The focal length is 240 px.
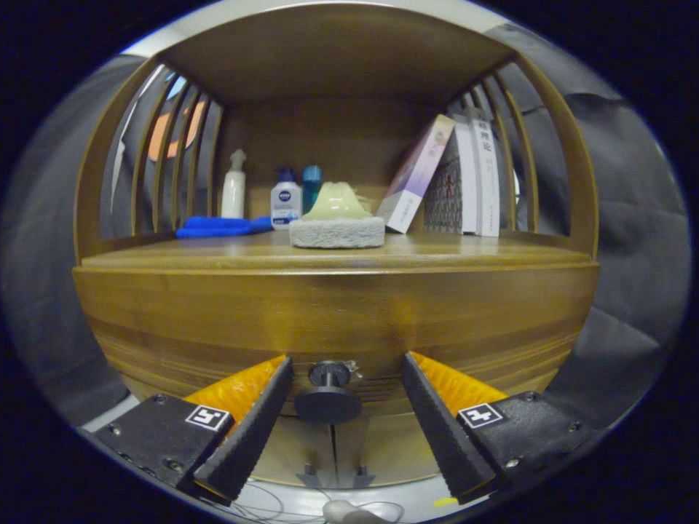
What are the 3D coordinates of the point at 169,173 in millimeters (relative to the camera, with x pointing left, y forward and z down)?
(284, 259, -163)

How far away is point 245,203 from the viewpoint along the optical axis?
0.448 meters

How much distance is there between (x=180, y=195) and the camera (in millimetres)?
307

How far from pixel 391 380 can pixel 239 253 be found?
142 mm

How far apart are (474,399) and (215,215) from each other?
53.7 cm

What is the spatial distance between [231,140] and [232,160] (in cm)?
7.8

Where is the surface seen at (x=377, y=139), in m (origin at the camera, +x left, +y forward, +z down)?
(-0.061, 0.437, -0.304)

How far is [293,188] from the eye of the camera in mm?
407

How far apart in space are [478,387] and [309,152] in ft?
1.654

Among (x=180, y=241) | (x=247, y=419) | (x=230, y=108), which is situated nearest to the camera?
(x=247, y=419)

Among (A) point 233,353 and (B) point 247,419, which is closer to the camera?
(B) point 247,419

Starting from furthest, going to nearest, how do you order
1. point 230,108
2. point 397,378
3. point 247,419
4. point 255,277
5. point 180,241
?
point 230,108 > point 180,241 > point 397,378 > point 255,277 > point 247,419

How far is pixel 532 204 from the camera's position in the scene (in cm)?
23.1

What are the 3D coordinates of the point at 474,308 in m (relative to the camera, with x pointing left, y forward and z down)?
(-0.081, 0.134, 0.034)

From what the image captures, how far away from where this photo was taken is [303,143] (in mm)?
429

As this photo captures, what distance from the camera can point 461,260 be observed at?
131 mm

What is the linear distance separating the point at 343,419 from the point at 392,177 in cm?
47.8

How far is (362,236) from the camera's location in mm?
156

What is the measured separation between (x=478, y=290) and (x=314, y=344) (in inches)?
4.25

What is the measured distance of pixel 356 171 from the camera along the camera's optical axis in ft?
1.481

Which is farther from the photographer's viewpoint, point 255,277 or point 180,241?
point 180,241

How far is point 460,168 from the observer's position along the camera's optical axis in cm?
30.2

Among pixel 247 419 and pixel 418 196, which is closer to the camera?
pixel 247 419
